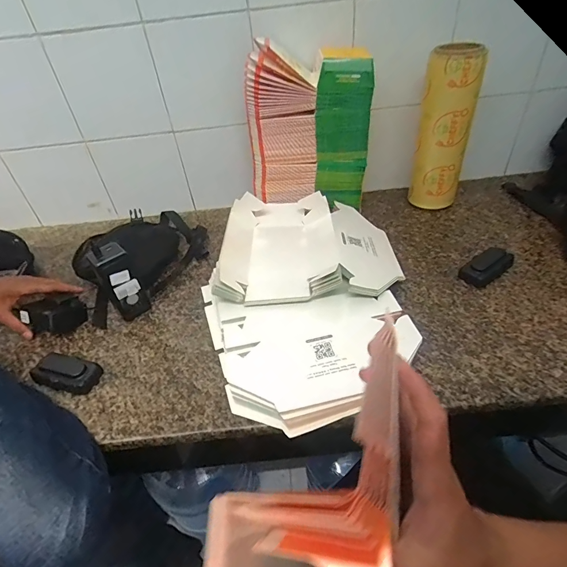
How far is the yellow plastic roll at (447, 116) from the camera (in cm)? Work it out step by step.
Edge pixels: (461, 43), (424, 209)
Physical size ≈ 36.5 cm
Size in pixels = sqrt((461 - 424)^2 + (209 - 43)^2) = 170 px
Focal length ≈ 360 px
Distance = focal length * physical size / size in pixels = 360 * 36.5 / 170 = 77.3 cm
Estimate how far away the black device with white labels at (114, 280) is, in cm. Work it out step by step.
Edge pixels: (109, 242), (129, 321)
Physical size ≈ 14.2 cm
Size in pixels = sqrt((129 - 109)^2 + (321 - 242)^2) = 81 px
Distance = focal length * physical size / size in pixels = 360 * 14.2 / 81 = 63.1 cm
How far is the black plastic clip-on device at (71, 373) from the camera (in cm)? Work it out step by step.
Edge pixels: (34, 366), (99, 381)
Physical size ≈ 10.4 cm
Size in pixels = sqrt((99 - 34)^2 + (381 - 366)^2) = 67 px
Distance = focal length * physical size / size in pixels = 360 * 10.4 / 67 = 55.9 cm
